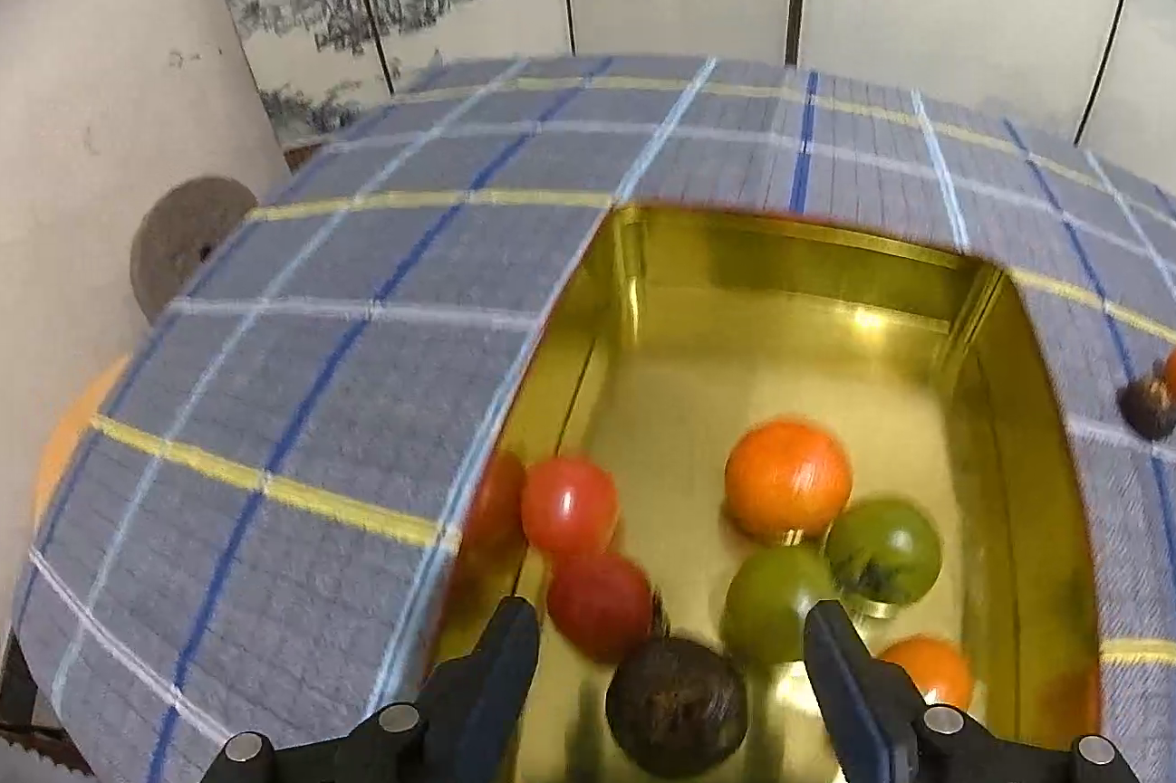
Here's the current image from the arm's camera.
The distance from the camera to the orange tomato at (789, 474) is 16.5 centimetres.
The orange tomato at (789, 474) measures 4.0 centimetres across.
